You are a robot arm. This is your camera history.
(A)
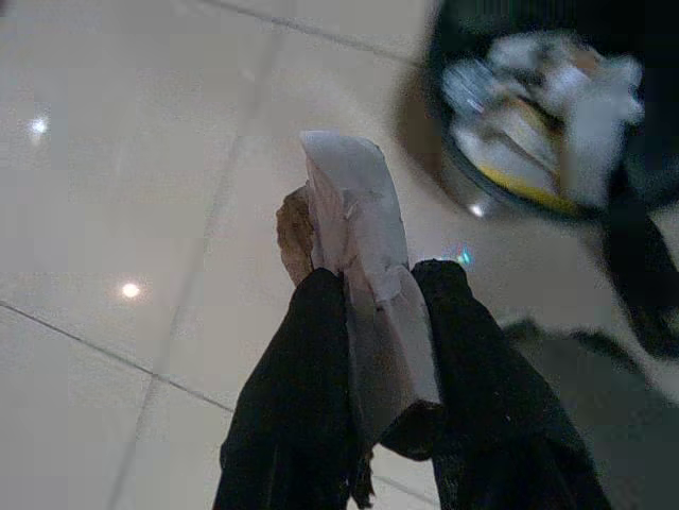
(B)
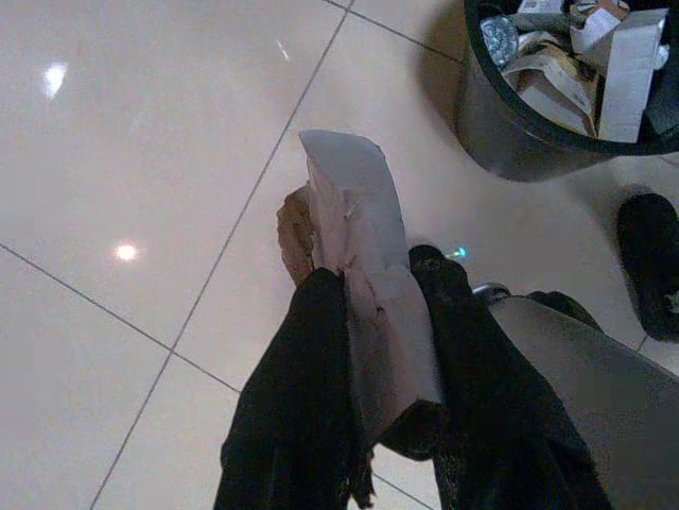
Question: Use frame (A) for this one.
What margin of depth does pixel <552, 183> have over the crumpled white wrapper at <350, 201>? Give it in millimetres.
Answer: approximately 330 mm

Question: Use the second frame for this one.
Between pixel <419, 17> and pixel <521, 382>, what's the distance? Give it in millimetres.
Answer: approximately 636 mm

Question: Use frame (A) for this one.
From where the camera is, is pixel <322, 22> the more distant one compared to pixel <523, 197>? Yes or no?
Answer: yes

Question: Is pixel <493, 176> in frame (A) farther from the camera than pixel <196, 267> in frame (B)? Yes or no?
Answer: no

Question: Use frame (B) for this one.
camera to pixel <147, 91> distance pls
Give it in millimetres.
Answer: approximately 628 mm

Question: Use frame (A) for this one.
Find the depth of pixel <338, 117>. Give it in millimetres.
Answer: approximately 612 mm

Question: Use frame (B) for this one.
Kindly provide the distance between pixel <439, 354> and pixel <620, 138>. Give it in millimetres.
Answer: approximately 461 mm

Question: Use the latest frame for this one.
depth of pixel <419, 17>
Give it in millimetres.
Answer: approximately 590 mm

